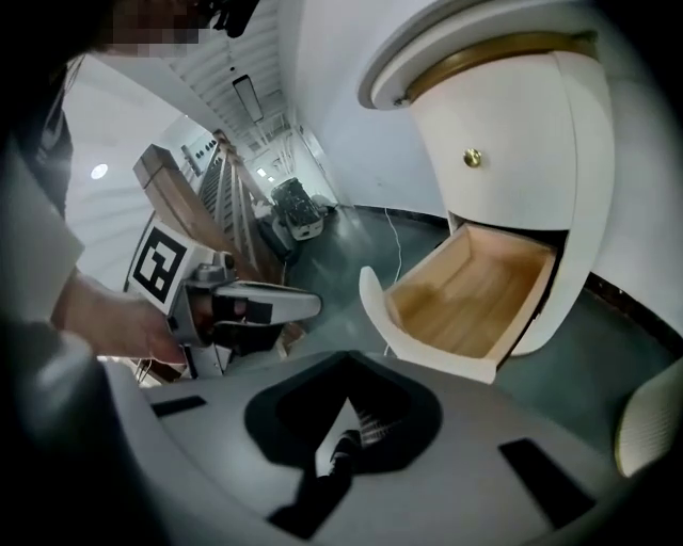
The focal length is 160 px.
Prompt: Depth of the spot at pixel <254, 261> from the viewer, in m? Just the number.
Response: 1.184

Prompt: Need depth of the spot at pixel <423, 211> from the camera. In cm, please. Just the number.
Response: 118.4

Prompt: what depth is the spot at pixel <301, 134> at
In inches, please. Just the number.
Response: 103.0

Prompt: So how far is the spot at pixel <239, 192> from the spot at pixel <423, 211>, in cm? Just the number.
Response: 206.1

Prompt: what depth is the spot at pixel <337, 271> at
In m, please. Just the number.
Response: 1.411

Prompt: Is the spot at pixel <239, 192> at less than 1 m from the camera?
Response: Nope.

